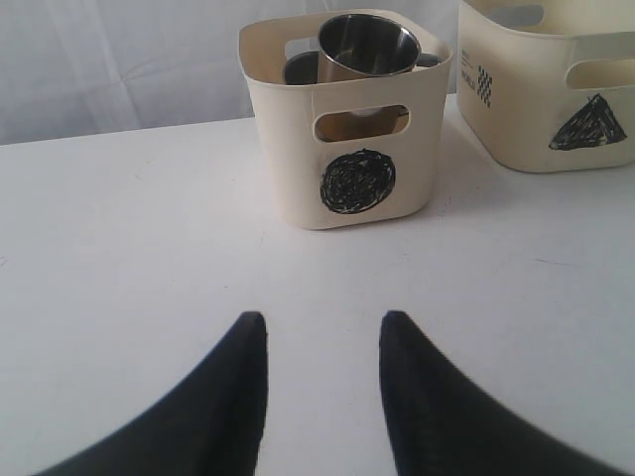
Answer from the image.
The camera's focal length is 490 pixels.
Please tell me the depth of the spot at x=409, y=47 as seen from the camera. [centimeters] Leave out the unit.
51.7

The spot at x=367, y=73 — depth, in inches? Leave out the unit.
19.1

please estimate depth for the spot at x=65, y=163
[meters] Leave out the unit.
0.681

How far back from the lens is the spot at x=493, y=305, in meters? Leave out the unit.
0.397

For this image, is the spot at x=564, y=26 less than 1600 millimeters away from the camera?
yes

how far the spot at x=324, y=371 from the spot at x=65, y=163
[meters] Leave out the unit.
0.515

